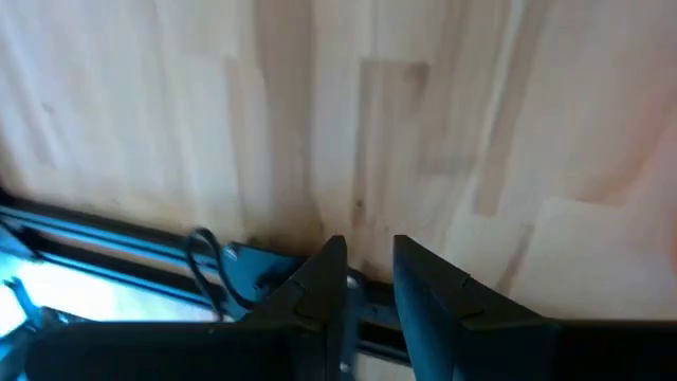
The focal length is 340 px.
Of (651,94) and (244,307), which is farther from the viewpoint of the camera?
(244,307)

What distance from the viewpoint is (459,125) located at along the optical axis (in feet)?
0.72

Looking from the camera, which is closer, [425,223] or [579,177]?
[579,177]

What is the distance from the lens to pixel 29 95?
12.43 inches

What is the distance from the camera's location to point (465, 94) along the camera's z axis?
210mm

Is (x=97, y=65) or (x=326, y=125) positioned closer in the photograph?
(x=326, y=125)

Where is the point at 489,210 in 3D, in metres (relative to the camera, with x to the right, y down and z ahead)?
(0.104, 0.012, 0.240)

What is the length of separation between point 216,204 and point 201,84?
0.352ft

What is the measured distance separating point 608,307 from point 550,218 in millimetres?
87

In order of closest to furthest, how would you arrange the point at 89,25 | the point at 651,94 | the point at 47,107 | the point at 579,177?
the point at 651,94, the point at 579,177, the point at 89,25, the point at 47,107

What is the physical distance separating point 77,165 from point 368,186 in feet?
0.98

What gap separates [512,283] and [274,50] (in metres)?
0.24

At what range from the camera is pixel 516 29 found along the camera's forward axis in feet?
0.62

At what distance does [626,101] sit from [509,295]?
155 mm

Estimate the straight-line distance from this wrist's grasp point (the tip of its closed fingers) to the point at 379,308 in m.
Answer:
0.19

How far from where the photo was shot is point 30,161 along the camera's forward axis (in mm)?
358

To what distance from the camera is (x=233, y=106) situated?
261 millimetres

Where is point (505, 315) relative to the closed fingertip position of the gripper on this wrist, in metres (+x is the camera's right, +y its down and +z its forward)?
(0.018, 0.002, -0.050)

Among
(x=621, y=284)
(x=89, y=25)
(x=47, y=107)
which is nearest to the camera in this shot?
(x=621, y=284)

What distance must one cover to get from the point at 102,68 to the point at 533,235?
14.17 inches

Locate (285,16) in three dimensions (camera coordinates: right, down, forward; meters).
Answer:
(-0.036, -0.114, 0.220)

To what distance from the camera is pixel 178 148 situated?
0.966 ft

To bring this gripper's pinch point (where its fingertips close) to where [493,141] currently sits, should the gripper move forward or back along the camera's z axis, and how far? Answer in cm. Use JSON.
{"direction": "forward", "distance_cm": 10.9}

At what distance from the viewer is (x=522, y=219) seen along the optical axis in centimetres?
23.6

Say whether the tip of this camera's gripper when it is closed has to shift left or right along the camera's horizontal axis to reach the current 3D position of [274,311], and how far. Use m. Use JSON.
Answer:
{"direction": "left", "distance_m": 0.022}

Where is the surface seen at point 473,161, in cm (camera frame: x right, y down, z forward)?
(8.8, -2.1, 22.8)

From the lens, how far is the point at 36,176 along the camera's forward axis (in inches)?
14.46
